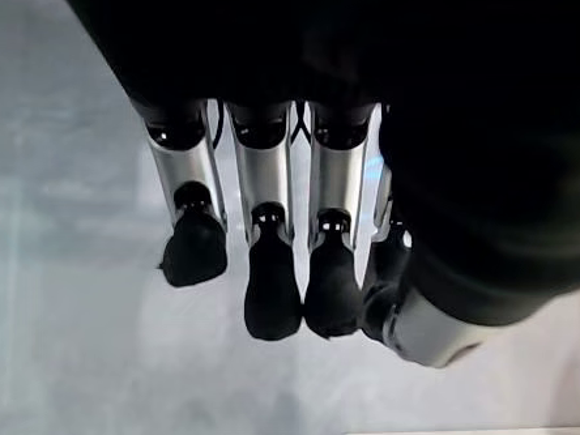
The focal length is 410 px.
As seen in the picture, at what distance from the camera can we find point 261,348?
0.573ft

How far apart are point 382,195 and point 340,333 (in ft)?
0.19

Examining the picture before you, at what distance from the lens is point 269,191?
0.13 m

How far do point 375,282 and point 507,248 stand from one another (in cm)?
6.1

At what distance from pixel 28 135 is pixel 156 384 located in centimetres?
11.8

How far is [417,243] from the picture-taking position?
0.234 ft

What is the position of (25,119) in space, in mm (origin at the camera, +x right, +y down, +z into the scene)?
(-111, -40, 186)

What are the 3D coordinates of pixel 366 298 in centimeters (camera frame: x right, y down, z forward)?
(2.2, 2.4, 11.7)

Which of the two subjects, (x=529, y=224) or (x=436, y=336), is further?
(x=436, y=336)

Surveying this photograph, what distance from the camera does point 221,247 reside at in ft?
0.40

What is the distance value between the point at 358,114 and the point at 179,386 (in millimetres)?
126

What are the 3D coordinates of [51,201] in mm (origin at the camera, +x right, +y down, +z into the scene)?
(-99, -6, 179)

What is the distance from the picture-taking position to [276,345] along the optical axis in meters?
0.18

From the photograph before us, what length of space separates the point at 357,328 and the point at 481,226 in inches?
2.59

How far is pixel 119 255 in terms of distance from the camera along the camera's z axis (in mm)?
177

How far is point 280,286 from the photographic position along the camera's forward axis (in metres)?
0.12

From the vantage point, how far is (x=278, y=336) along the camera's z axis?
0.12 meters

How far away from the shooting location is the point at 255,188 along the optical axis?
0.431ft

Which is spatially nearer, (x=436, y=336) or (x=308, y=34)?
(x=308, y=34)

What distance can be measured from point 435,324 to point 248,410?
114 millimetres
